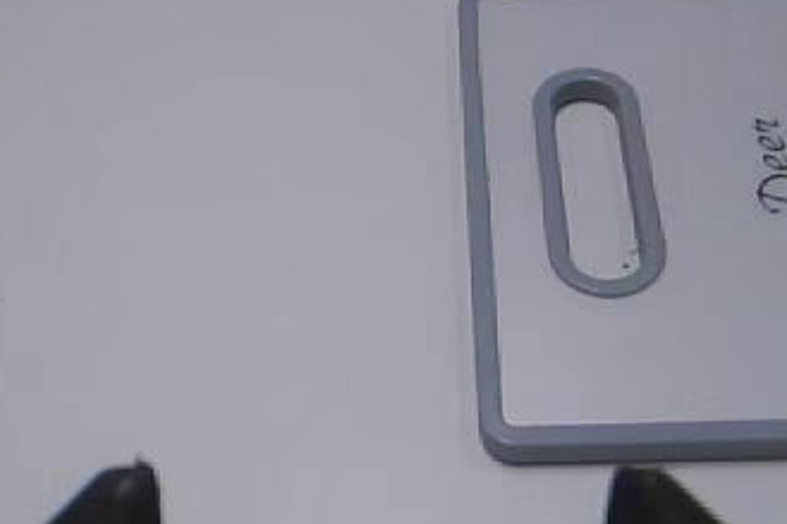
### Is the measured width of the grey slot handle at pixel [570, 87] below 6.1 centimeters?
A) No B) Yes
B)

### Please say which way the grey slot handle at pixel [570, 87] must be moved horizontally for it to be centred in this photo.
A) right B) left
B)

